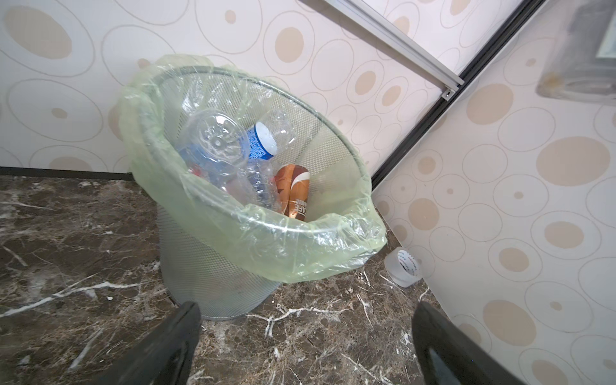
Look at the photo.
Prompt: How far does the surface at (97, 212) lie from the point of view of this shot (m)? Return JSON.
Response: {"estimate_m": 0.371}

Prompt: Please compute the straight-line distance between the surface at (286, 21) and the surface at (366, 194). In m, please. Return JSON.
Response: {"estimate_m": 0.333}

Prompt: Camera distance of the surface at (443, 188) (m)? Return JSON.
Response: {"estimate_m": 0.702}

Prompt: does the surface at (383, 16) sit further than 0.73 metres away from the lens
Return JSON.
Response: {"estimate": false}

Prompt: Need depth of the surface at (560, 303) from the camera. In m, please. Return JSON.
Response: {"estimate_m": 0.500}

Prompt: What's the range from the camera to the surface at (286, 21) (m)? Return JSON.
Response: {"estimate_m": 0.383}

